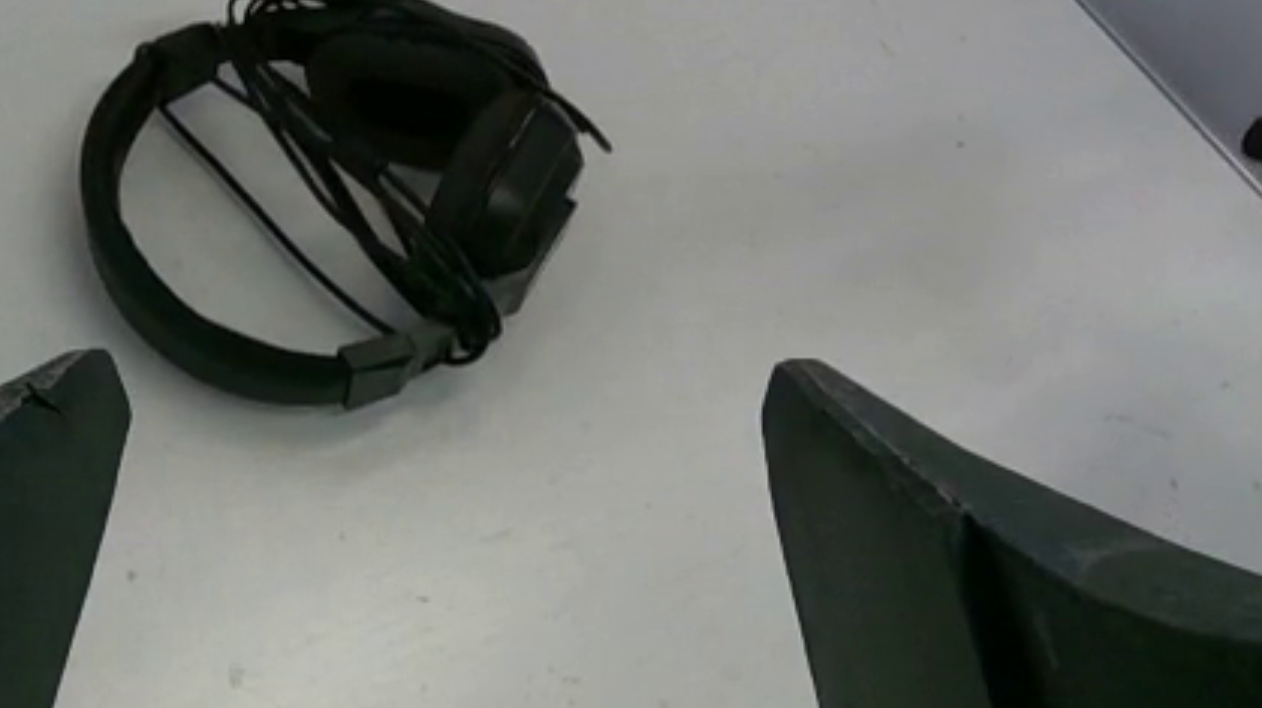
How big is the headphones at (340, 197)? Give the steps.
Physical size ≈ 16.8 cm
Endpoints: (125, 73), (522, 302)
Size in pixels = √((522 − 125)² + (302 − 73)²) = 458 px
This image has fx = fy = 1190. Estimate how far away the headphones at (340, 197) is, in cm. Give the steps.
Depth = focal length × physical size ÷ size in pixels = 1190 × 16.8 ÷ 458 = 43.7 cm
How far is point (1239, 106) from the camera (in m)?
0.747
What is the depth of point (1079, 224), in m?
0.619
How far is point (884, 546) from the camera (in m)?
0.108
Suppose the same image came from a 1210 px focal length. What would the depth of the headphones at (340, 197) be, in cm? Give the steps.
Depth = focal length × physical size ÷ size in pixels = 1210 × 16.8 ÷ 458 = 44.4 cm
